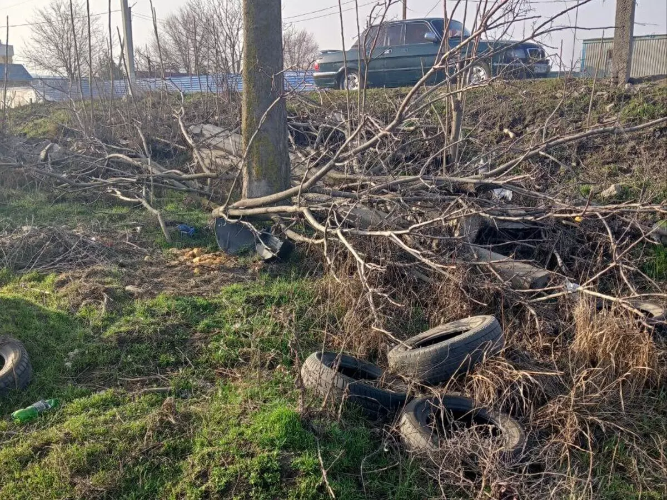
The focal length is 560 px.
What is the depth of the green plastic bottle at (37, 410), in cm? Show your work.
Endpoints: (13, 419), (57, 400)
True size ≈ 33.0 cm
Size in the image = sqrt((57 - 13)^2 + (419 - 400)^2) = 48 px
Distance from the camera = focal length * true size / size in the image = 560 * 33.0 / 48 = 385.0 cm
